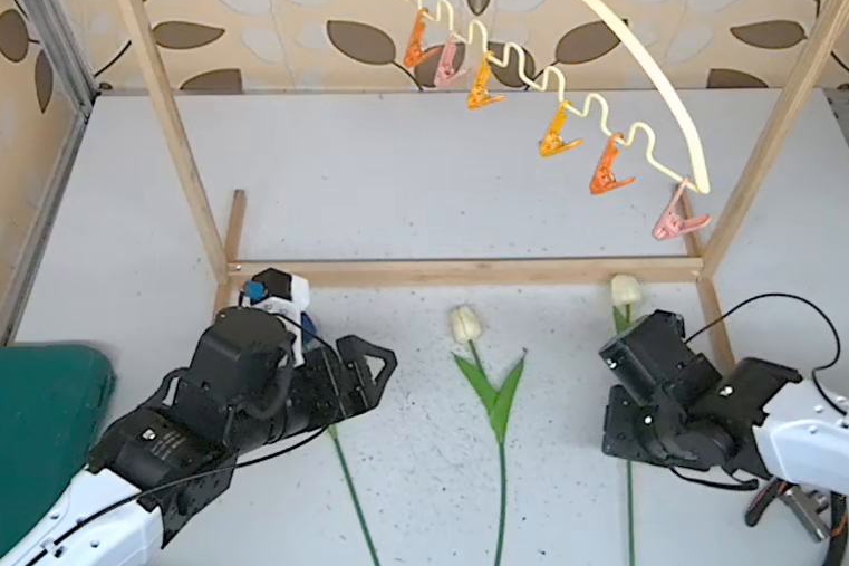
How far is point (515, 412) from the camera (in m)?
0.922
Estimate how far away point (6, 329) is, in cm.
104.5
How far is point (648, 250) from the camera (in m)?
1.066
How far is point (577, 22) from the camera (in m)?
1.171
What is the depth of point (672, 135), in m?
0.613
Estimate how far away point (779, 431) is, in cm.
58.2
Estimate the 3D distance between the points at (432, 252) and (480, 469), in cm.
28.5
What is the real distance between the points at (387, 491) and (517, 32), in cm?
64.4
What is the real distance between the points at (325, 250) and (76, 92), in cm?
48.2
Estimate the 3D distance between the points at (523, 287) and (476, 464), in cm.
23.1
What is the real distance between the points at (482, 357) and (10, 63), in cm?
72.6
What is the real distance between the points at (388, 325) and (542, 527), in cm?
28.4
